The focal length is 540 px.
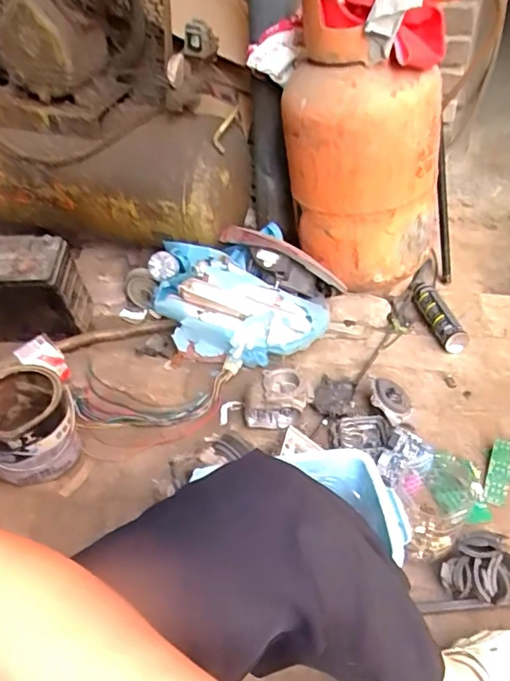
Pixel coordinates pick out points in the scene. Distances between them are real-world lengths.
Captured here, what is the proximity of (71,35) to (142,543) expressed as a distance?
107.2 centimetres

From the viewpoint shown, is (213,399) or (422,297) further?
(422,297)

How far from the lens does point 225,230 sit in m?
1.248

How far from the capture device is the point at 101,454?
3.241 feet

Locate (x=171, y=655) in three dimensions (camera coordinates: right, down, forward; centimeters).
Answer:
(-5.1, 19.1, 30.8)

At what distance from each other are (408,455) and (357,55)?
2.341 ft

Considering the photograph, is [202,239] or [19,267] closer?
[19,267]

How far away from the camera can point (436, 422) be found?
100.6 centimetres

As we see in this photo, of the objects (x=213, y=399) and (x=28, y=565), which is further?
(x=213, y=399)

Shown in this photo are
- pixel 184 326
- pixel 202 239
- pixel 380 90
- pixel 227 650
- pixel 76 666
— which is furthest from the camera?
pixel 202 239

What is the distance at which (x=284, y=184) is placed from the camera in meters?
1.420

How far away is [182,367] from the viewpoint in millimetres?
1164

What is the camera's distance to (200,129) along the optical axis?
3.938 ft

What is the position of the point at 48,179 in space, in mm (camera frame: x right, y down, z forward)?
(-461, -353, 1252)

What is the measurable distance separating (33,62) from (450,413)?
1.084 m

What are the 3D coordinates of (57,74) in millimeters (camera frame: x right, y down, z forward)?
(-397, -529, 1153)

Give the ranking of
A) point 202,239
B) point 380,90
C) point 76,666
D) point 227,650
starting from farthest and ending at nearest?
1. point 202,239
2. point 380,90
3. point 227,650
4. point 76,666

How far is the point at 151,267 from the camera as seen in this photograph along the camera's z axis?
123.3 centimetres

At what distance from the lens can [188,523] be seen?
1.250 ft

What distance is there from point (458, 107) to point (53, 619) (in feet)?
5.034

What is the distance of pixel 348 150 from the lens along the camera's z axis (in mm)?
1060

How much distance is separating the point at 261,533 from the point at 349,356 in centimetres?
82.9

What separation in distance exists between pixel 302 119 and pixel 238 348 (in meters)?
0.471
